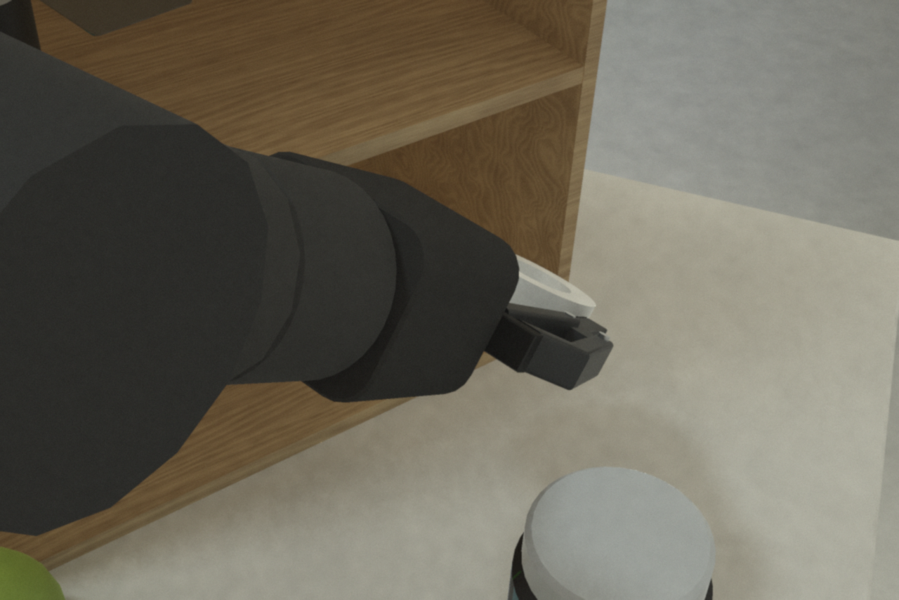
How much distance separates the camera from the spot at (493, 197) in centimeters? ~63.0 centimetres.
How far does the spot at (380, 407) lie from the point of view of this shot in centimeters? ~57.9 centimetres.
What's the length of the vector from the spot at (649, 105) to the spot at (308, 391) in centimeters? ~201.2 centimetres.
